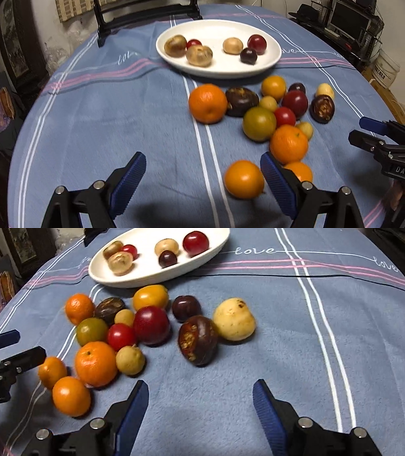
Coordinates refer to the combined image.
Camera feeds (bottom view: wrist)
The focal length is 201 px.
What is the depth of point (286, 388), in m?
0.145
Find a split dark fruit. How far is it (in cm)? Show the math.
Location: (198, 340)
Edge pixels: (188, 318), (209, 363)
Span in pixels = √((209 - 188)² + (363 - 318)²) = 50 px
Real span ≈ 4.2 cm
Depth = focal length × real span / span in pixels = 201 × 4.2 / 50 = 16.9 cm
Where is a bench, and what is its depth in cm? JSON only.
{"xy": [319, 348], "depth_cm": 16.4}
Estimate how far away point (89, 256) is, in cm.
39.8
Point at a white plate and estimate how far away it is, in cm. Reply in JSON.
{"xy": [214, 250], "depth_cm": 25.7}
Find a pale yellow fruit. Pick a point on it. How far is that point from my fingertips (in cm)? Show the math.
Where the fingertips would meet: pixel (203, 387), depth ≈ 12.9 cm
Pale yellow fruit: pixel (234, 319), depth ≈ 16.8 cm
Ahead = object depth - fingertip depth = 16.8 - 12.9 = 3.9 cm
Right of the fingertips ≈ 2.6 cm
Down from the fingertips ≈ -4.7 cm
Total distance = √(ahead² + right² + down²) = √(3.9² + 2.6² + (-4.7)²) = 6.6 cm
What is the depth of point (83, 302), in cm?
22.3
